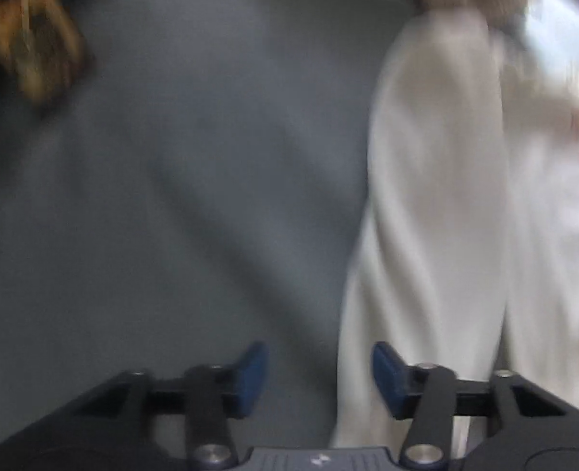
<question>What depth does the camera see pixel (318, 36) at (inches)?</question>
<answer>Estimated at 13.7 in.</answer>
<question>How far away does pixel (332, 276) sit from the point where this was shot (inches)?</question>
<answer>It's 9.9 in away.</answer>
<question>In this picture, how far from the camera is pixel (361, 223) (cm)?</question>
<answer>Somewhere near 27.2 cm.</answer>
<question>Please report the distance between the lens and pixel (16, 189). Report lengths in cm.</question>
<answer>23.2 cm or so.</answer>
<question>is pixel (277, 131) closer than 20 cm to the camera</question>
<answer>No.</answer>
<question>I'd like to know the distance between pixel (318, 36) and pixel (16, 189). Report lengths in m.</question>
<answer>Roughly 0.331 m.</answer>
